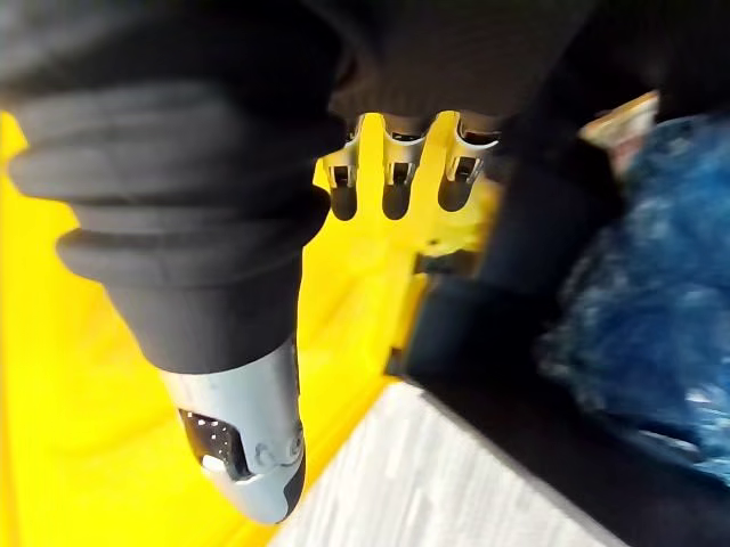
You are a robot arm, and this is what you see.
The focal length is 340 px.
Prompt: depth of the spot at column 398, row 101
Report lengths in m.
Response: around 0.078 metres

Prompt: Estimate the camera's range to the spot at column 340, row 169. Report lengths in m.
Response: around 0.179 metres

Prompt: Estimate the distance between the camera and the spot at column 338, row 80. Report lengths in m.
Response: around 0.065 metres

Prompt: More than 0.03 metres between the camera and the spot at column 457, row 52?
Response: yep

